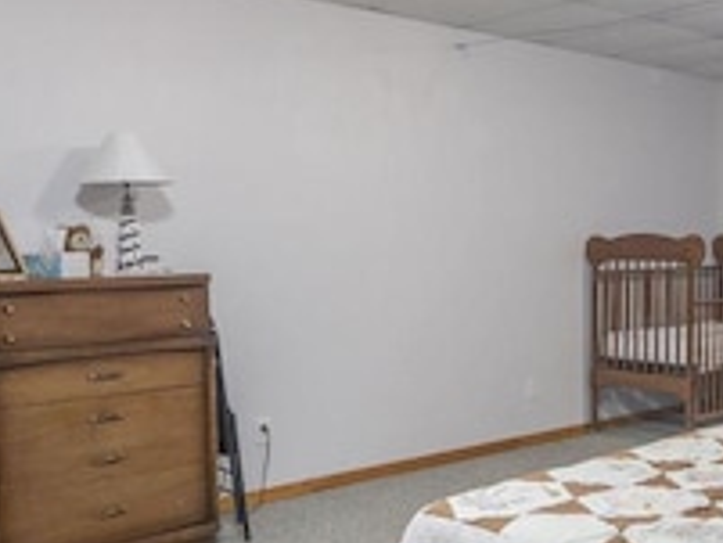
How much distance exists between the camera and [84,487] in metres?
3.46

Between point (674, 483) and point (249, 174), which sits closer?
point (674, 483)

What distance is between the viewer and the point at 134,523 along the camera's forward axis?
11.7 feet

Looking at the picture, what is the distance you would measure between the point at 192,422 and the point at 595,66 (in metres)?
3.15

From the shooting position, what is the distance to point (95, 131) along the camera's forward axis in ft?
12.8

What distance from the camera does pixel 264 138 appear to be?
14.0 feet

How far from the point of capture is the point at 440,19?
4.62 metres

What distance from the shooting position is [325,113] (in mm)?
4426

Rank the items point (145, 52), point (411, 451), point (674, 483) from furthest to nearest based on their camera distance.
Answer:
1. point (411, 451)
2. point (145, 52)
3. point (674, 483)

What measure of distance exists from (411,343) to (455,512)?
2680mm

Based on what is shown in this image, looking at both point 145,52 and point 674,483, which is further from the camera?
point 145,52

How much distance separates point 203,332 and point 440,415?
1.56 meters

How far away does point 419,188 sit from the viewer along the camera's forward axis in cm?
472

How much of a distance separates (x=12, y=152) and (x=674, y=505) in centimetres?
276

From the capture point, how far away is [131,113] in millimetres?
3976

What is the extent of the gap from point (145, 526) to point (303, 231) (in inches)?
56.4

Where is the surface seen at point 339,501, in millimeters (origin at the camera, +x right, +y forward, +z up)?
(-52, 4233, -1008)

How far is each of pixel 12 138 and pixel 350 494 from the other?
198 centimetres

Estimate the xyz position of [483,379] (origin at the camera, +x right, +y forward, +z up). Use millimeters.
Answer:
(683, 4985, -574)

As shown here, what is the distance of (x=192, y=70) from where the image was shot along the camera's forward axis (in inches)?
161

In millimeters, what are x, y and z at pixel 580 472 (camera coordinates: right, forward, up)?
(566, 2322, -510)

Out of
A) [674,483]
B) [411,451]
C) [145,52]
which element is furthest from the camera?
[411,451]
